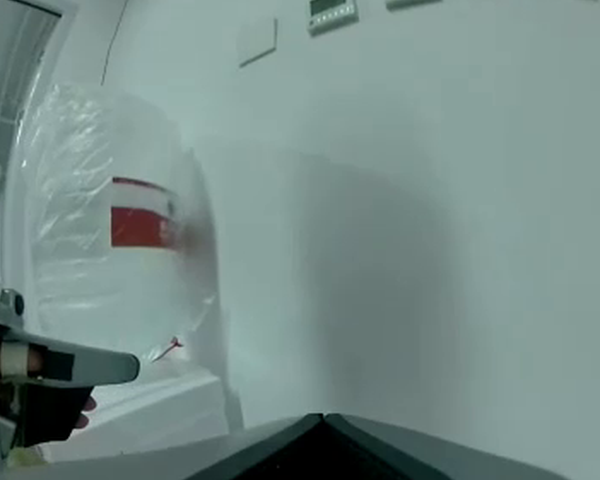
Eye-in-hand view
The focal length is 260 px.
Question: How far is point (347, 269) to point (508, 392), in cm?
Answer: approximately 24.6 cm

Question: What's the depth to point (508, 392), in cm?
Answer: approximately 20.0 cm

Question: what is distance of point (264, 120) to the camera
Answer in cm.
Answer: approximately 42.3 cm

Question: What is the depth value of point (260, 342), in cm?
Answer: approximately 38.8 cm

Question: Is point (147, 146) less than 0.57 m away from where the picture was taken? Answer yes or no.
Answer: yes

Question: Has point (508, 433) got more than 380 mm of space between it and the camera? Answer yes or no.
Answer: no

